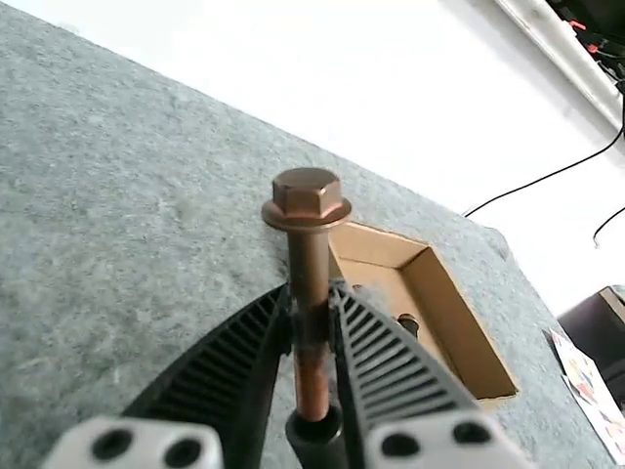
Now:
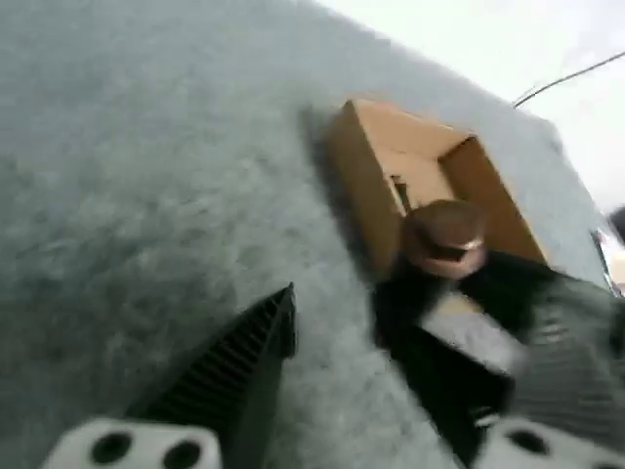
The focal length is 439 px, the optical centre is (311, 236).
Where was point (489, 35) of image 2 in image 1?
[436, 157]
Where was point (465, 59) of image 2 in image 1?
[416, 176]
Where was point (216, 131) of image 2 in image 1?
[191, 247]
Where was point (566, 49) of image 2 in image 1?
[505, 168]
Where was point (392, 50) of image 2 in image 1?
[351, 170]
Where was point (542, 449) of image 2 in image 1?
on the gripper
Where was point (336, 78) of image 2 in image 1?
hidden
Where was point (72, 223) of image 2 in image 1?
[50, 341]
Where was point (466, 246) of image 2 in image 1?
moved
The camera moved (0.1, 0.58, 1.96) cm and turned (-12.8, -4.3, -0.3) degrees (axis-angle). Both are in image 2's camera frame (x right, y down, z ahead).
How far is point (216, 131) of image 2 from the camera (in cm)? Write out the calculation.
Same point in image 1: (191, 247)
Lens distortion: small
With the camera's turn undone = (191, 247) rotated by (12.8, 4.3, 0.3) degrees = (224, 148)
Shift in y = 148 - 131 = 17 px
Pixels from centre = 148 - 236 = -88 px
Depth = (focal length × move down - pixels from centre × move ahead) / shift = (439 × 0.58 - (-88) × 1.96) / 17 = (254.62 - (-172.48)) / 17 = 427.1 / 17 = 25.1 cm
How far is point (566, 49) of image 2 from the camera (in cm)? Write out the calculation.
Same point in image 1: (505, 168)
Lens distortion: small
With the camera's turn undone = (505, 168) rotated by (12.8, 4.3, 0.3) degrees = (561, 58)
Shift in y = 58 - 49 = 9 px, too small to triangulate
Depth ≈ 63.2 cm
